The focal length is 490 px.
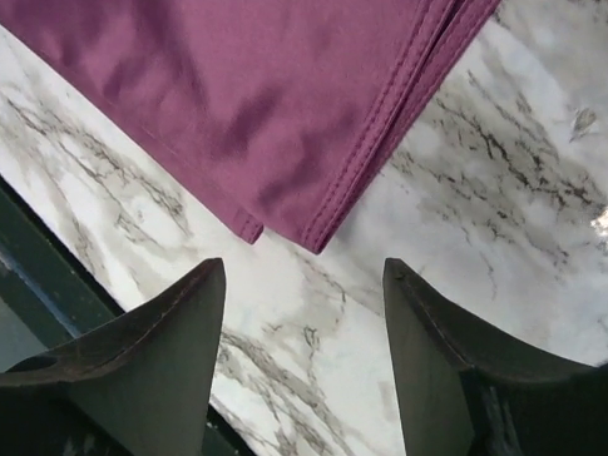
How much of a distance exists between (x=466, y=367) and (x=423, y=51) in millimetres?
100

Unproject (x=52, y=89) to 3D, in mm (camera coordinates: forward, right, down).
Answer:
(246, -126, -69)

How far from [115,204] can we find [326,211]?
0.463 feet

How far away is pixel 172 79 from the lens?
189 millimetres

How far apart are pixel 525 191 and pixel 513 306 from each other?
45 millimetres

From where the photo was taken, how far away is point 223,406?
31.5 centimetres

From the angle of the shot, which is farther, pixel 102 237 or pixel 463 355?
pixel 102 237

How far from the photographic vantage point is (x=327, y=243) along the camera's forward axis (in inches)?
7.86

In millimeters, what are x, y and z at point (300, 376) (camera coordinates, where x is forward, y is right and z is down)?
(255, -2, 76)

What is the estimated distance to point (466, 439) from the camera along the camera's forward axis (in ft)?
0.212

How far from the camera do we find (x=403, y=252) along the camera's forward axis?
0.598ft

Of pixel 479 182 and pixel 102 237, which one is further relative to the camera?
pixel 102 237

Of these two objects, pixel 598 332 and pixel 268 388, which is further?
pixel 268 388

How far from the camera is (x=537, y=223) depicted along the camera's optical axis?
0.150 meters

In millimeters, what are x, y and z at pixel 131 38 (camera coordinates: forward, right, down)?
(191, -68, -74)

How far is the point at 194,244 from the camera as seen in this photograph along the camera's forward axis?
247 mm

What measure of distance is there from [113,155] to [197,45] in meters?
0.094

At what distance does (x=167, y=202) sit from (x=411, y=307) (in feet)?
0.547

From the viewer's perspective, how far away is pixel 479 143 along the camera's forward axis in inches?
5.77

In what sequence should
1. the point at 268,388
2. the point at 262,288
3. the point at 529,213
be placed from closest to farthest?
the point at 529,213 < the point at 262,288 < the point at 268,388

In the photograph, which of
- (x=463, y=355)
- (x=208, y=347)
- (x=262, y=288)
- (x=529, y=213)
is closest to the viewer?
(x=463, y=355)

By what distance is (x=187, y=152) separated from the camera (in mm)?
199
